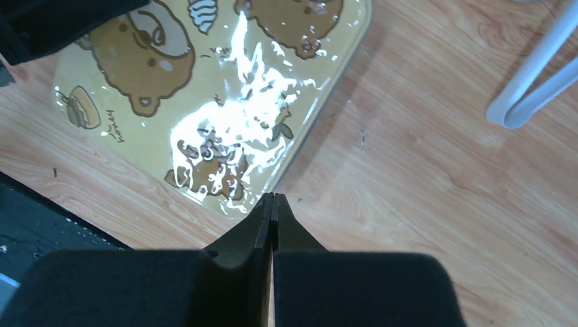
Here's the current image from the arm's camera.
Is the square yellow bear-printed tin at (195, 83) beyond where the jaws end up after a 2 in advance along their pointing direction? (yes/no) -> Yes
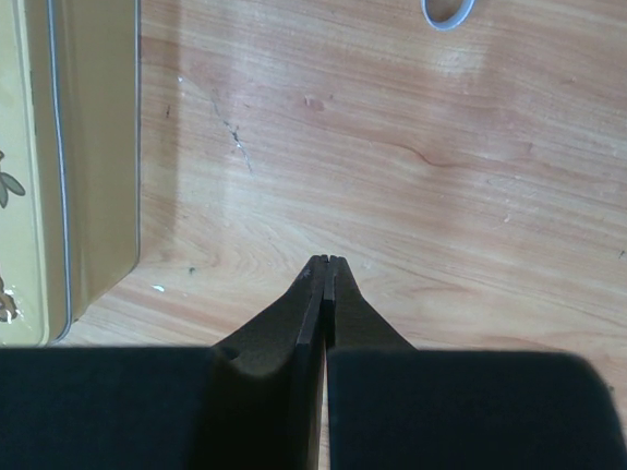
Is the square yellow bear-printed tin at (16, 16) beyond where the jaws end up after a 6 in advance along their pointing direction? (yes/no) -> No
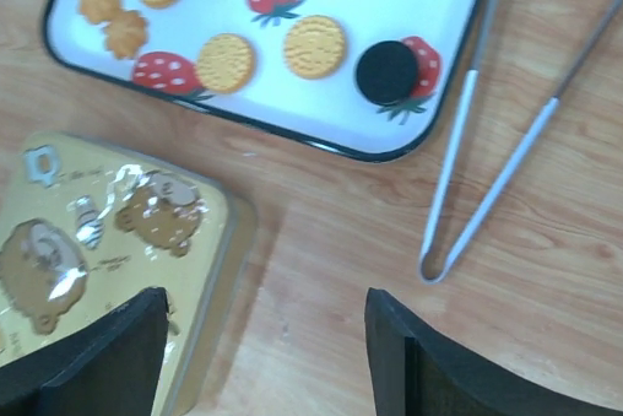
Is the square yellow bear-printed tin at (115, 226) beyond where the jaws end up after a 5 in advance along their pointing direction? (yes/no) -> Yes
